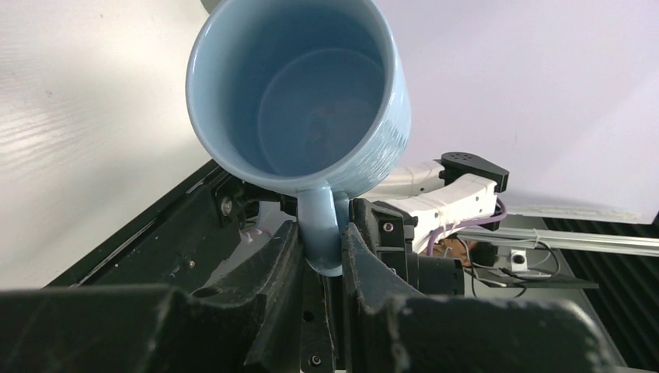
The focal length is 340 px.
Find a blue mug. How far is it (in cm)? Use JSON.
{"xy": [298, 99], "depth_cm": 17.0}
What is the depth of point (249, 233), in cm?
61.1
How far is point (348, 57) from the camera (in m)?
0.16
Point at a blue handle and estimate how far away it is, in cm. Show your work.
Location: (316, 211)
Opposite edges: (312, 189), (326, 275)
Size in the image = √((326 − 312)² + (275 − 189)²) = 87 px
Physical size ≈ 3.6 cm
Depth = focal length × physical size / size in the image = 340 × 3.6 / 87 = 14.1 cm
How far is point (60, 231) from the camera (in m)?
0.27
